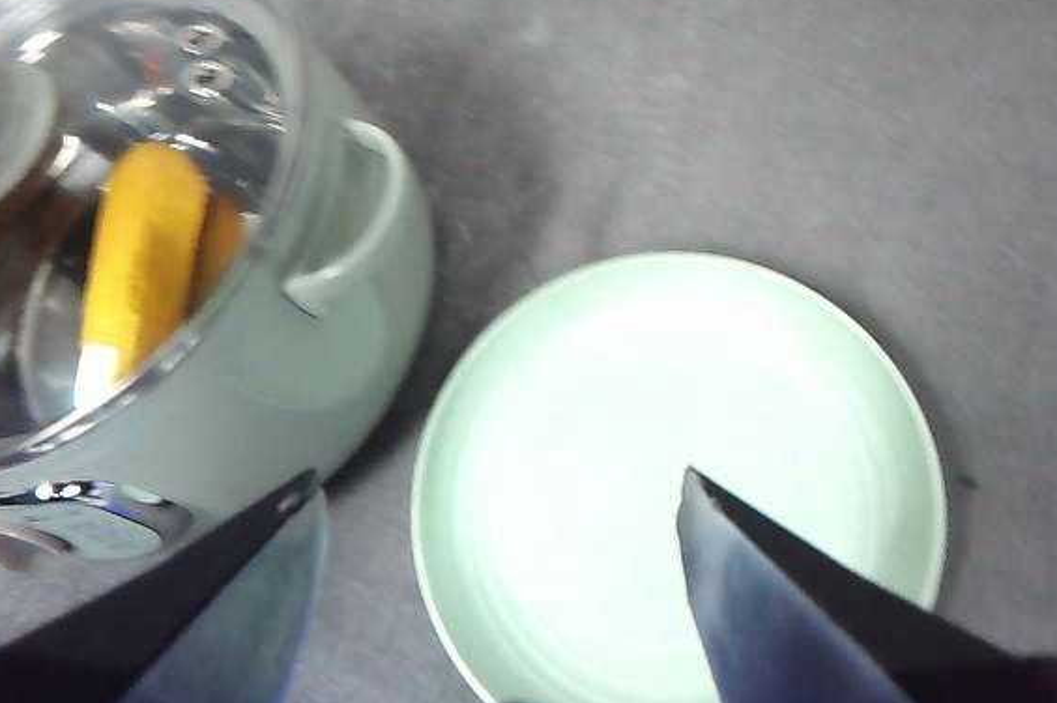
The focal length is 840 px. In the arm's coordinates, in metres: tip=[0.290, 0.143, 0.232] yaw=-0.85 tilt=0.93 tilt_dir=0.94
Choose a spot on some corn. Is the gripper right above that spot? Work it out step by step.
Corn: pixel (148, 268)
Going straight down, the gripper lands at: (664, 682)
Offset right in the picture ≈ -0.205 m
Offset up in the picture ≈ 0.170 m
Picture right, in the arm's axes = (cos(yaw), sin(yaw)) = (cos(-0.85), sin(-0.85)) = (0.660, -0.751)
Picture up, in the arm's axes = (-sin(yaw), cos(yaw)) = (0.751, 0.660)
Move = offset right * picture right + offset up * picture up = -0.205 * (0.660, -0.751) + 0.170 * (0.751, 0.660) = (-0.008, 0.266) m
Target = tip + move = (0.290, 0.143) + (-0.008, 0.266) = (0.282, 0.409) m
Distance to move = sqrt((-0.008)^2 + 0.266^2) = 0.266 m
Lined up (within 0.02 m)? 0.266 >= 0.02, so no
